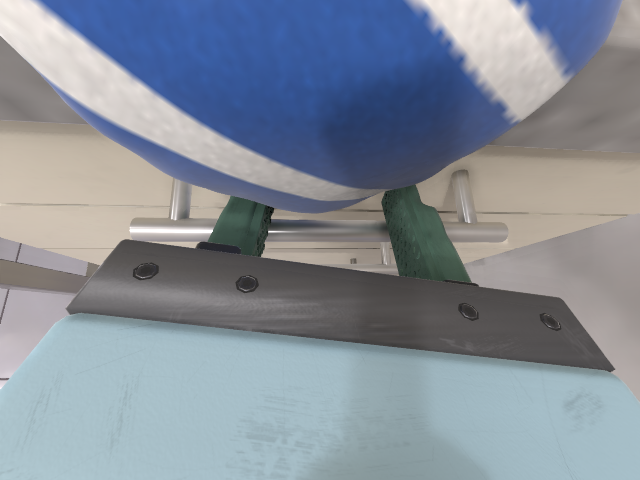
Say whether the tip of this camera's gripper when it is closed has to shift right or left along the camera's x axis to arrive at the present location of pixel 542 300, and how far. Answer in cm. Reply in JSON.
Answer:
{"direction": "right", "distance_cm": 4.9}

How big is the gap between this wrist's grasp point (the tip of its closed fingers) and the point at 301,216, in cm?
9.7

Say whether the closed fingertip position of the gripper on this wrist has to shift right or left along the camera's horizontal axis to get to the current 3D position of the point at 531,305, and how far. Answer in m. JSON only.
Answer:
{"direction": "right", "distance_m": 0.045}

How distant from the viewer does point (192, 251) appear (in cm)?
6.5

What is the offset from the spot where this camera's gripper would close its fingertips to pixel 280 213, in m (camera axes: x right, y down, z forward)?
(-0.040, 0.011, 0.084)

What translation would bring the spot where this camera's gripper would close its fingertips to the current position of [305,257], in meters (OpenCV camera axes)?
(-0.029, 0.058, 0.264)

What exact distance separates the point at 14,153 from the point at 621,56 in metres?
0.230

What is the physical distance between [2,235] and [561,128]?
1.363 ft

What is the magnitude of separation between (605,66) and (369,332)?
0.079 meters

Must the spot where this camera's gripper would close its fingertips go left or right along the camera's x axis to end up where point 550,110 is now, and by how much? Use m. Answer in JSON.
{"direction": "right", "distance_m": 0.055}

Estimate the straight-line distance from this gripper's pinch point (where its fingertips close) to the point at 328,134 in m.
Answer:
0.090

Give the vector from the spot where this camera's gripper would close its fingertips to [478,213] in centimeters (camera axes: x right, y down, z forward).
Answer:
(13.2, 0.9, 10.1)

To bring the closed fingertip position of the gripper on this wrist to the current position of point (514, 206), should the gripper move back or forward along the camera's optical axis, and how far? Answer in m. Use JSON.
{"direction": "forward", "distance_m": 0.085}

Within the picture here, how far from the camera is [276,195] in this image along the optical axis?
0.267 ft

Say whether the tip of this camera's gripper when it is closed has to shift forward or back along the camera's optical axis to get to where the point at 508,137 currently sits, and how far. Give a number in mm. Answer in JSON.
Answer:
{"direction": "back", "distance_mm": 60}

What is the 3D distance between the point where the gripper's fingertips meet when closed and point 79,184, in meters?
0.157

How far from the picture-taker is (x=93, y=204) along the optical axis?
0.204 m

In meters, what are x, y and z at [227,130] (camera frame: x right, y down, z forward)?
(-0.018, -0.022, 0.056)

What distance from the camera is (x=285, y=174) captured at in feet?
0.231

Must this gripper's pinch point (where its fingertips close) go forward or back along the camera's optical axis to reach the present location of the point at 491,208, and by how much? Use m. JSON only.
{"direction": "forward", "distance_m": 0.088}
